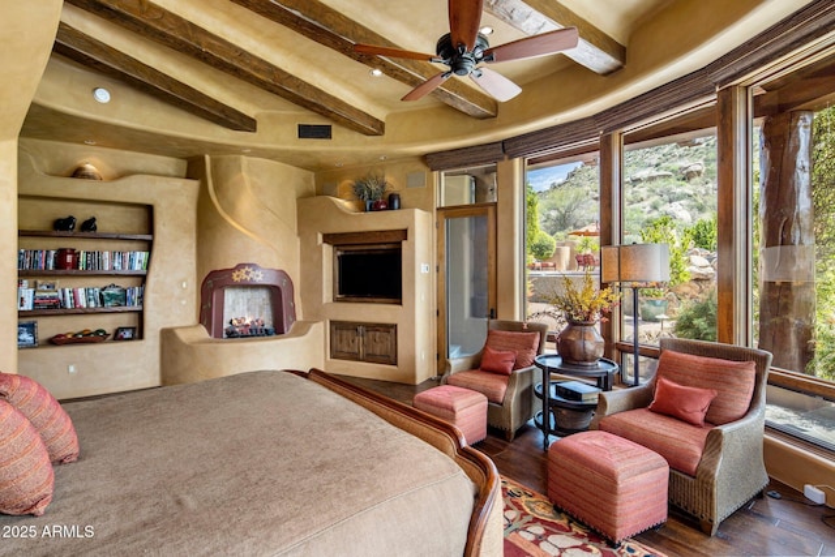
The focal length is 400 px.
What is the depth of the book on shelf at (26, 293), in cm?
451.6
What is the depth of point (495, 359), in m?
3.784
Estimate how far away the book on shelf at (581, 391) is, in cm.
345.1
